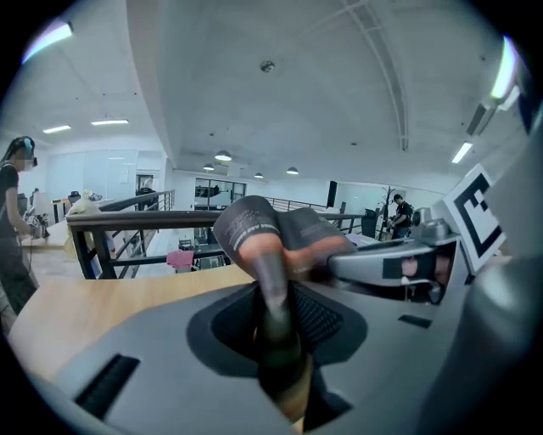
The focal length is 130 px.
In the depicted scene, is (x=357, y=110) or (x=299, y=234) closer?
(x=299, y=234)

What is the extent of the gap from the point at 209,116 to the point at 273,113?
1.874 metres

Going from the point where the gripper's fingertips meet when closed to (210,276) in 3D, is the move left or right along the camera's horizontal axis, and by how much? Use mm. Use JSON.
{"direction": "left", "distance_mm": 273}

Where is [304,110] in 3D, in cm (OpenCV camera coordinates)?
(83.8, -280.9, 269.4)

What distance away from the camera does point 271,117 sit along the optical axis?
313.2 cm

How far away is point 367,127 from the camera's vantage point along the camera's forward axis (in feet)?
8.833

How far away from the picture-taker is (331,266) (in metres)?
0.136

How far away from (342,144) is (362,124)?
4.017ft

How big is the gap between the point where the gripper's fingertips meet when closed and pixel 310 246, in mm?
55

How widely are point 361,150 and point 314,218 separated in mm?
5393

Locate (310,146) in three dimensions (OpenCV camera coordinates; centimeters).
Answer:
(150.9, -276.5, 446.2)

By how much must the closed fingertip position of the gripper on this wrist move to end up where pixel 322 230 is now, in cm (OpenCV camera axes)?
(5.6, -3.7, 4.4)

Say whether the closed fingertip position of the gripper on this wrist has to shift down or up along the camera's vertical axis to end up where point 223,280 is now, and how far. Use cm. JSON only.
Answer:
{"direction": "down", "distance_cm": 21.1}

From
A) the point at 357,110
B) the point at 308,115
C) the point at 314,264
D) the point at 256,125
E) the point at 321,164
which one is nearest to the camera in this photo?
the point at 314,264

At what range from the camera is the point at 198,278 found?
0.469 m

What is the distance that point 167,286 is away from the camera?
370mm

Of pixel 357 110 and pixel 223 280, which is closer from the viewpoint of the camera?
pixel 223 280

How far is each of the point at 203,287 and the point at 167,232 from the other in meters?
3.356

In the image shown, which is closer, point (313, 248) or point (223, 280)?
point (313, 248)

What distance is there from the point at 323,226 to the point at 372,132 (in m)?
4.766

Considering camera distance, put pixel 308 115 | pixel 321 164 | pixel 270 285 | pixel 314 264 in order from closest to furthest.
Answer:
pixel 270 285, pixel 314 264, pixel 308 115, pixel 321 164

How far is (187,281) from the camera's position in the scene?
430 mm

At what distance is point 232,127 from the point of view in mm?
3537

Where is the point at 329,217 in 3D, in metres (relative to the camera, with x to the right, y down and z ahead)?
(0.623, 0.000, 1.311)

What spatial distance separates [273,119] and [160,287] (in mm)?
4274

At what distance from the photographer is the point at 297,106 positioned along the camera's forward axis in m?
2.601

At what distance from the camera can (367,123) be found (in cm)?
255.9
